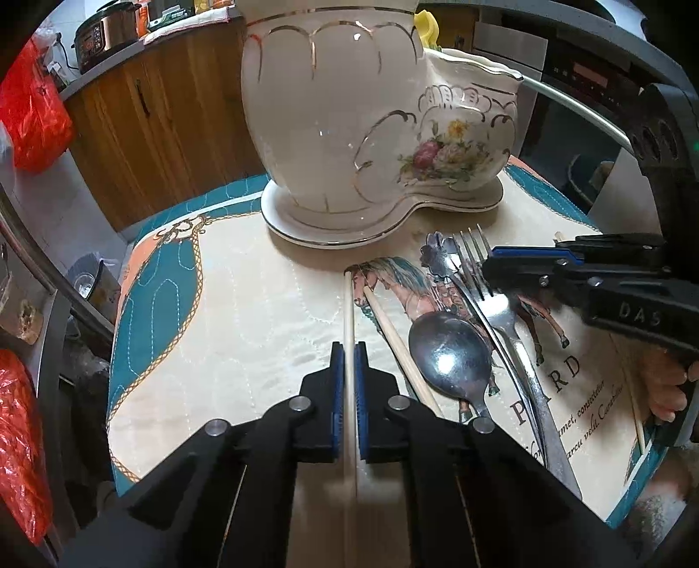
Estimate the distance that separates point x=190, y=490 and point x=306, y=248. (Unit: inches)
5.8 inches.
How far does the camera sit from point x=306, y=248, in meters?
0.169 meters.
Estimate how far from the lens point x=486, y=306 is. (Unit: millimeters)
143 millimeters.
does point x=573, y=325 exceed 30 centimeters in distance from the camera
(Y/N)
N.
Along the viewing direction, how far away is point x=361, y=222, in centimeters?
14.8 centimeters.
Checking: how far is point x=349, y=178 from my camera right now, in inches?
4.6 inches.
